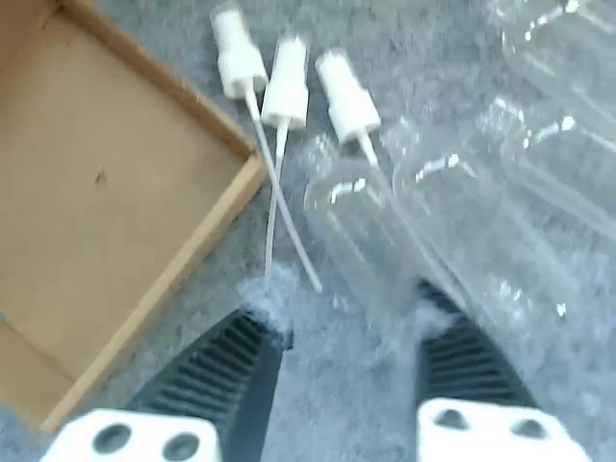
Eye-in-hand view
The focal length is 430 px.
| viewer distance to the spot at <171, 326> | 22.9 cm |
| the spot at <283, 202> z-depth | 22.8 cm |
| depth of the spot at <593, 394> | 22.1 cm |
